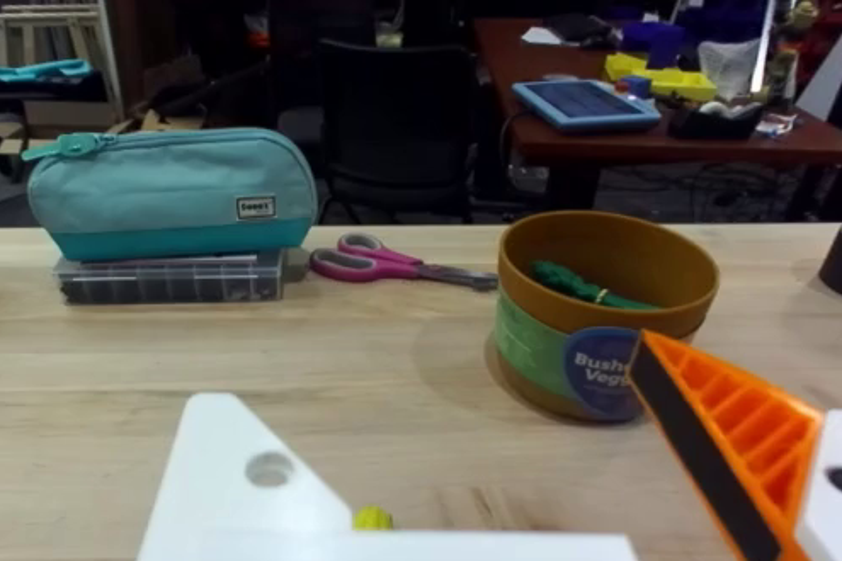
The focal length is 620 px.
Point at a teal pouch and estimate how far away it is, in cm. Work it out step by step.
Position in the image: (150, 194)
Opposite edges: (29, 198), (314, 190)
Span in pixels = √((314 − 29)² + (198 − 190)²) = 285 px
Actual span ≈ 23.8 cm
Depth = focal length × actual span / span in pixels = 620 × 23.8 / 285 = 51.8 cm
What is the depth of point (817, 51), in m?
3.100
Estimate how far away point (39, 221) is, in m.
0.523
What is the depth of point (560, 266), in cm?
47.3
